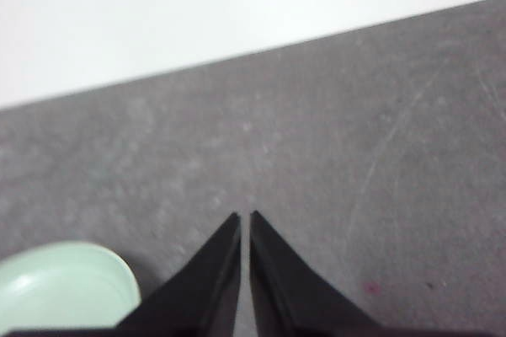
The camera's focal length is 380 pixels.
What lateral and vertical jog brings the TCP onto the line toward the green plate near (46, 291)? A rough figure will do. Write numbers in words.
Seventeen centimetres to the left; seventeen centimetres down.
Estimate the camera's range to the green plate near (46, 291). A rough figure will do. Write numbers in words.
Thirty-two centimetres.
